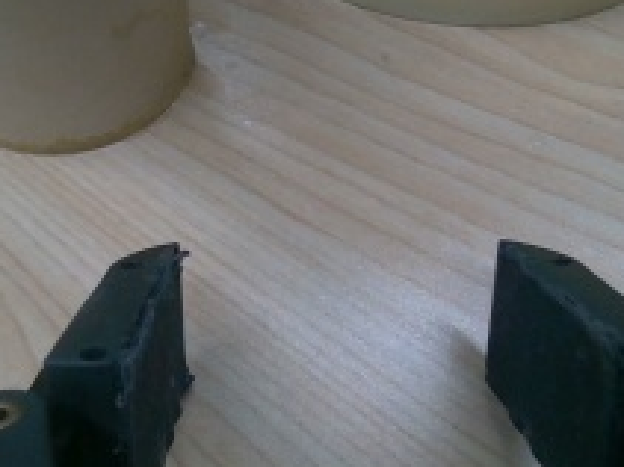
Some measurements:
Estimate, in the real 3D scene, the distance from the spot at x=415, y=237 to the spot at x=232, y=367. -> 43 mm
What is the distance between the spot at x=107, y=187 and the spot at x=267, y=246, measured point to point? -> 35 mm
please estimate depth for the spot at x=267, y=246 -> 122 mm
